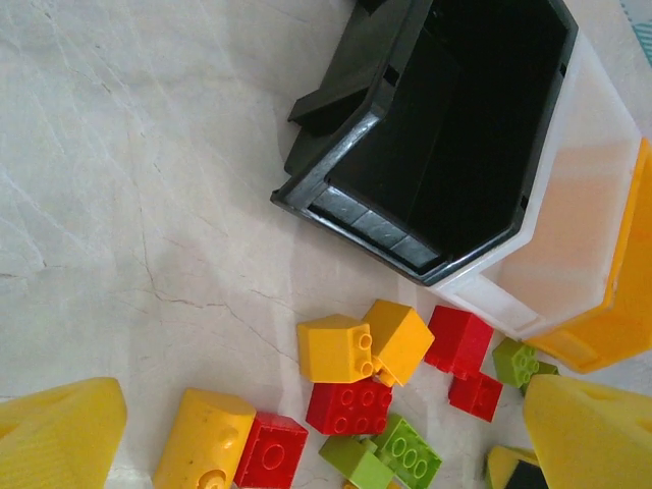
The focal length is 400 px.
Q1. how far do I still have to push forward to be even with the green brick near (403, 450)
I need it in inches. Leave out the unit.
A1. 4.5

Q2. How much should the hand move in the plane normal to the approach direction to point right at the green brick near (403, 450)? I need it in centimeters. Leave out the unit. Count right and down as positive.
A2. (+5.7, +17.3)

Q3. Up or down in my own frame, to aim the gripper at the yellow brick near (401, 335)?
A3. down

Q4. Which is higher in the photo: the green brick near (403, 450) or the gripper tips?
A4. the gripper tips

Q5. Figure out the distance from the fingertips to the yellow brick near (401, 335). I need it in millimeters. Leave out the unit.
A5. 154

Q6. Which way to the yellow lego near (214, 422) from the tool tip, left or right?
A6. left

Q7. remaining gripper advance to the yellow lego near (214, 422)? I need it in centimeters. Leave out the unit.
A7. 5.8

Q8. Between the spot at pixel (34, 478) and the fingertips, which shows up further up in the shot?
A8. the fingertips

